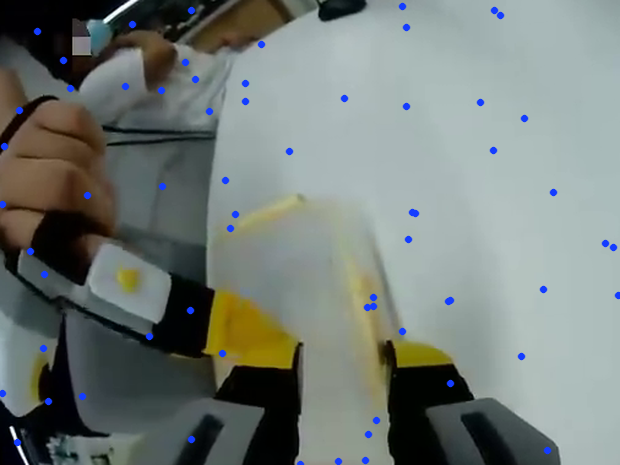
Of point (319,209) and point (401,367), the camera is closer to point (401,367).
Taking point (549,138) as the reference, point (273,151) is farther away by 15.7cm.
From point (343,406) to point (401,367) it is 12.3cm.
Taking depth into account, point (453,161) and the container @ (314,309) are 17.2cm apart.
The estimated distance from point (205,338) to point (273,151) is 26.2cm.
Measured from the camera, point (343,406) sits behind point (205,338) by 10.4cm.
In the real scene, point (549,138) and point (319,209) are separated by 22.9cm, point to point.
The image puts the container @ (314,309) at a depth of 21.1cm.
